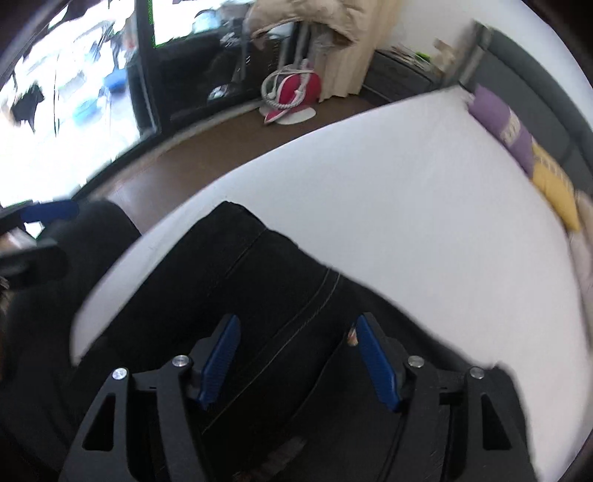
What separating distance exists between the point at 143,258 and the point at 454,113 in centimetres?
91.4

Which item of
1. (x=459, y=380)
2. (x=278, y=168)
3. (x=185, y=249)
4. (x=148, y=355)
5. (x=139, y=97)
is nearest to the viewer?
(x=459, y=380)

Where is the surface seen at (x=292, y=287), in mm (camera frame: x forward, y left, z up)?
(181, 4, -25)

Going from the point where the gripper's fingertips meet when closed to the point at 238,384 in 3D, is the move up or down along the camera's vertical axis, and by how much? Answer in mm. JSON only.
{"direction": "down", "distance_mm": 55}

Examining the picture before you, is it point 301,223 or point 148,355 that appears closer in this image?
point 148,355

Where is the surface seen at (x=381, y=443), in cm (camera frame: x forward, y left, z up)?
(13.7, -7.1, -15.8)

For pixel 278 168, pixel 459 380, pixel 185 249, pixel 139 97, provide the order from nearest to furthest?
pixel 459 380 → pixel 185 249 → pixel 278 168 → pixel 139 97

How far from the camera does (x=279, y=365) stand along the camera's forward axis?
0.503 ft

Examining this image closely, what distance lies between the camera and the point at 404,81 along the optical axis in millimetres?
1203

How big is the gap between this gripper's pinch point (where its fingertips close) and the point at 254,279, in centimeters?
6.4

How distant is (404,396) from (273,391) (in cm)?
11.2

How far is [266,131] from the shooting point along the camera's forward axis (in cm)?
116.0

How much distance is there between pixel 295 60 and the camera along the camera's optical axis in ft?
3.12

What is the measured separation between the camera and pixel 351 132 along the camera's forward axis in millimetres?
304

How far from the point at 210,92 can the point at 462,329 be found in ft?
5.74

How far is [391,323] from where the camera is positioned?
0.19 metres

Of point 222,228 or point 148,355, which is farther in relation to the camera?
point 222,228

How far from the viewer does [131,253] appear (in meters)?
0.18

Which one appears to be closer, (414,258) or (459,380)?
(459,380)

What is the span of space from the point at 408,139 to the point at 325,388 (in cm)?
39.9

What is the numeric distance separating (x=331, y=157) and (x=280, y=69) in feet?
3.88

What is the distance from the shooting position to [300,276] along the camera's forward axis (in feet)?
0.61

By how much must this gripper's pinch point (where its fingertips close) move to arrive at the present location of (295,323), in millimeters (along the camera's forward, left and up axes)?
(40, 3, -14)

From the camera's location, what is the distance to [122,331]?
139 millimetres

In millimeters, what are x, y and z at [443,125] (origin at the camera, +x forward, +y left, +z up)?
(429, -370, 332)

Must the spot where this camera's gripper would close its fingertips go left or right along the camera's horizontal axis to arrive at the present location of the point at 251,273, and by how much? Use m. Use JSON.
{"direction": "left", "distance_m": 0.038}

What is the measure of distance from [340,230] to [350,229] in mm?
11
